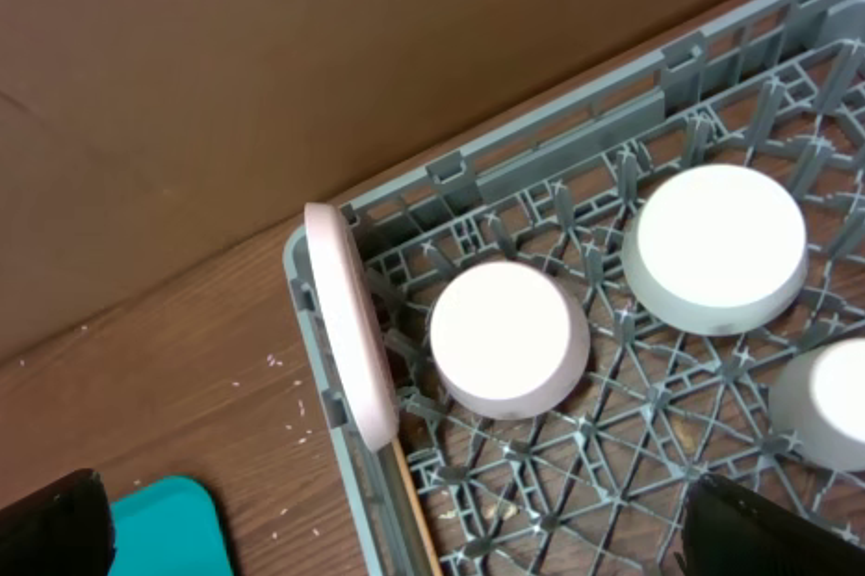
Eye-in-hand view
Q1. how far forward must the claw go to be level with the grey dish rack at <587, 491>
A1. 26.8 cm

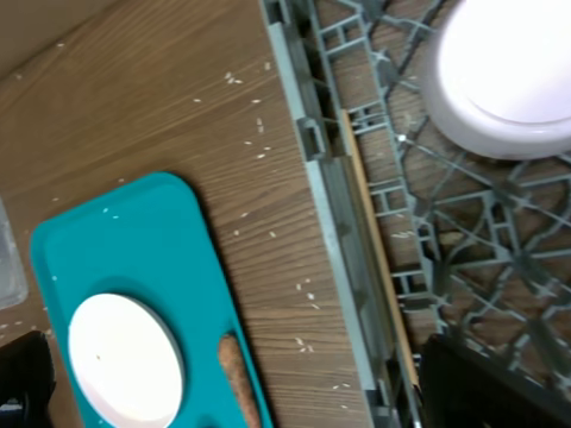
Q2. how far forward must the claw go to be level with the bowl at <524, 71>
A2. 14.3 cm

